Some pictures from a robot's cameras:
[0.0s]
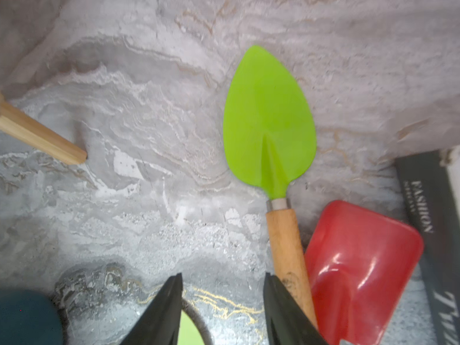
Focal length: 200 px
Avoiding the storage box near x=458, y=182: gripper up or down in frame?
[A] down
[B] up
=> A
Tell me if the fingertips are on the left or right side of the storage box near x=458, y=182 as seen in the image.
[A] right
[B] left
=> B
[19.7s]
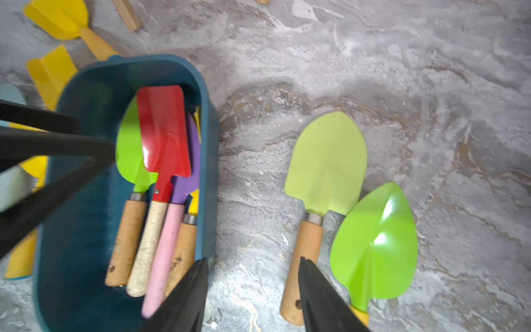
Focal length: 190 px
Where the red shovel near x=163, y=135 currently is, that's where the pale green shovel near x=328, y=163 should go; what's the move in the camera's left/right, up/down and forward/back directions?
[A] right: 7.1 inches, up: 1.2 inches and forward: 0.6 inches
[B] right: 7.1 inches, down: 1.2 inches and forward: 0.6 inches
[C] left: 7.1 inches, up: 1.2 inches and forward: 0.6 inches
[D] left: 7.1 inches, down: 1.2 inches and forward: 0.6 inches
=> C
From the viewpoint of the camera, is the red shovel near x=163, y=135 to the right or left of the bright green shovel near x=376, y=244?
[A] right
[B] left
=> B
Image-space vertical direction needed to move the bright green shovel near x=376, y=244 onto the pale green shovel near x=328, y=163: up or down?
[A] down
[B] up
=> B
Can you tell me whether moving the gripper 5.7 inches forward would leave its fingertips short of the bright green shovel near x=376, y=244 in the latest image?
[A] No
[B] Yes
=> A
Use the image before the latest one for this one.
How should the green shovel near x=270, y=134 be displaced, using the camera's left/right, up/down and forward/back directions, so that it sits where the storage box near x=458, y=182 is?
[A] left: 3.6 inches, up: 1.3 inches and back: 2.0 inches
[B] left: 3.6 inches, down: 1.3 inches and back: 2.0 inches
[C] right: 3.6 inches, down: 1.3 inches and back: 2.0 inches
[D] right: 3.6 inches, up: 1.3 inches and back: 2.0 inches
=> C
